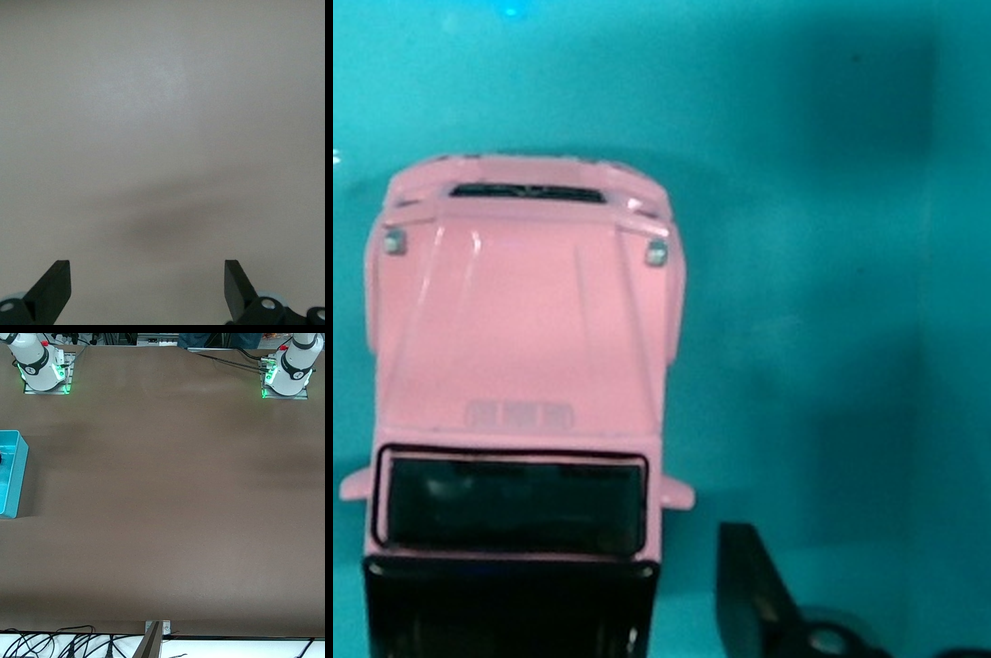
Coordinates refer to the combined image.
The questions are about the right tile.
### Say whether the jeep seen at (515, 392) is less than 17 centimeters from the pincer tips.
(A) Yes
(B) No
A

